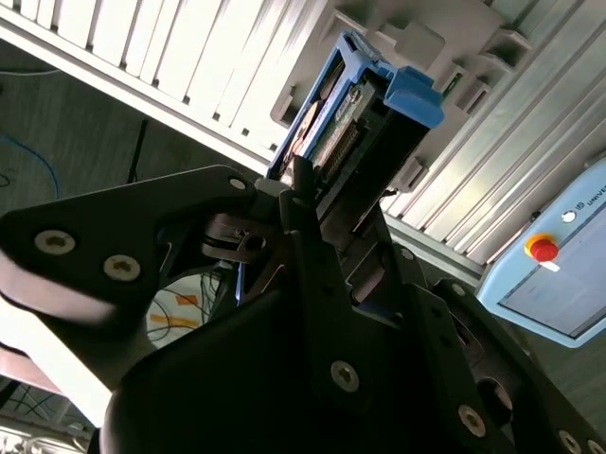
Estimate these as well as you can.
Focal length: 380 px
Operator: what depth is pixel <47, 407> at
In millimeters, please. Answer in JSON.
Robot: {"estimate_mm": 2012}
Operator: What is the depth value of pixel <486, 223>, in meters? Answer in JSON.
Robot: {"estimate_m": 0.520}
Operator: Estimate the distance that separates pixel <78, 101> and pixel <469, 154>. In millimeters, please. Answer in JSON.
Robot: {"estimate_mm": 1333}
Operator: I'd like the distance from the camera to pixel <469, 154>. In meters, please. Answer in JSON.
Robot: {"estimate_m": 0.469}
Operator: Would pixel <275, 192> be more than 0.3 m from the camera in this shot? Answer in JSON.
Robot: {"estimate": false}
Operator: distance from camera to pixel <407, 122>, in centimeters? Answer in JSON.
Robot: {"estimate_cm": 12.5}
